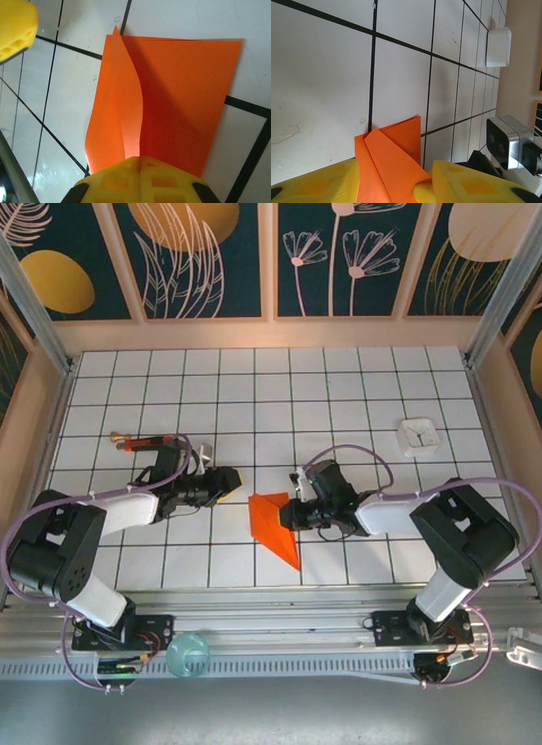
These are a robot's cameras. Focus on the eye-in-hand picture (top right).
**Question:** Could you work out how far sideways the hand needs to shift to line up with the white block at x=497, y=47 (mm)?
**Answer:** Right by 240mm.

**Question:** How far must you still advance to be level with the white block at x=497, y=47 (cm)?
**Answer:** 36.5cm.

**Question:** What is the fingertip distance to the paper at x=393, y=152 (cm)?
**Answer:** 7.9cm.

